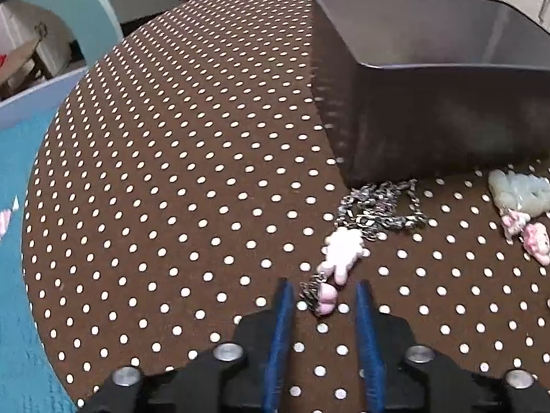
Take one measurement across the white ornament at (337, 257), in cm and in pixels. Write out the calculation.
Actual size: about 2.4 cm
Endpoints: (326, 279), (353, 228)
Apparent size = sqrt((353 - 326)^2 + (279 - 228)^2) = 58 px
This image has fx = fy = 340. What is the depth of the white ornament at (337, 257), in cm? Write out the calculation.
Distance = focal length * actual size / apparent size = 340 * 2.4 / 58 = 14.1 cm
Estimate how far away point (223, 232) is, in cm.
14.7
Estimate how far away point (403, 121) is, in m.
0.132
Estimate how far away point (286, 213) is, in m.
0.154
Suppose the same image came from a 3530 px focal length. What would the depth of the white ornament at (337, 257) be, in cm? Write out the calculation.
Distance = focal length * actual size / apparent size = 3530 * 2.4 / 58 = 146.1 cm
